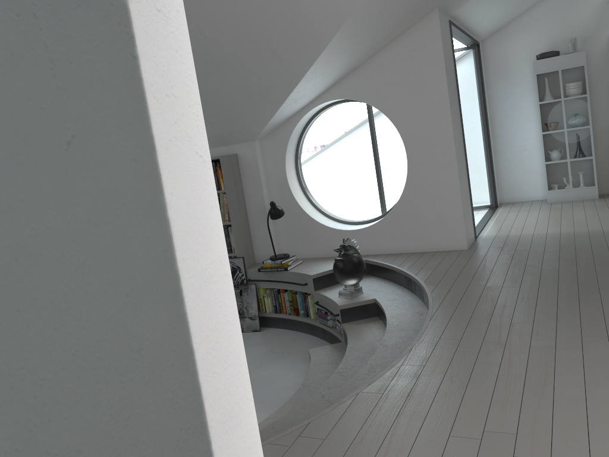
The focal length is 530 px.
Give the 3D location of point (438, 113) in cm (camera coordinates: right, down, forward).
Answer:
(136, -101, 536)

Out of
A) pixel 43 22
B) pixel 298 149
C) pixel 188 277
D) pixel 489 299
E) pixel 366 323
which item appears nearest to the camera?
pixel 43 22

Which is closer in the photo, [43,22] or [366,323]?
[43,22]

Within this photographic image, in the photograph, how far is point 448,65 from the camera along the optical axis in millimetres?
5394

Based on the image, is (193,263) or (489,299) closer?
(193,263)

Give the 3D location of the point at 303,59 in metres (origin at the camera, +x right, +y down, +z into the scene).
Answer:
(-0.01, -1.38, 4.76)

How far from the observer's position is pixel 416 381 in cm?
277

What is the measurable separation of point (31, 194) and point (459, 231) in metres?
5.15

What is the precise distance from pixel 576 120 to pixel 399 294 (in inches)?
1016

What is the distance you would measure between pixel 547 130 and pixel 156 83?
29.7 meters

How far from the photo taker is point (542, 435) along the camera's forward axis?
2.13m

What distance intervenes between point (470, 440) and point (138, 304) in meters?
1.79

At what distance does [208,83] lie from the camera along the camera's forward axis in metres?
5.24

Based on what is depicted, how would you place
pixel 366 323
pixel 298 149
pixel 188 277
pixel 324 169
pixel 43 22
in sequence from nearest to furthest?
1. pixel 43 22
2. pixel 188 277
3. pixel 366 323
4. pixel 298 149
5. pixel 324 169

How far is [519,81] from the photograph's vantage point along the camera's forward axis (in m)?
7.72

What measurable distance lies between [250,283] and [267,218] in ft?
2.77

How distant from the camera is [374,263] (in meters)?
5.62

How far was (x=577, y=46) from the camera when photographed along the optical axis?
7.32 m

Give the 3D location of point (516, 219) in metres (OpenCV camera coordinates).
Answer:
(2.67, 0.09, 6.65)

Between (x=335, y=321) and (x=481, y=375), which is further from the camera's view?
(x=335, y=321)

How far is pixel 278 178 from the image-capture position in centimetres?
631

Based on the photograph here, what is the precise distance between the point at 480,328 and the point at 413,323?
82 centimetres

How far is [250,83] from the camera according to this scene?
17.0 feet
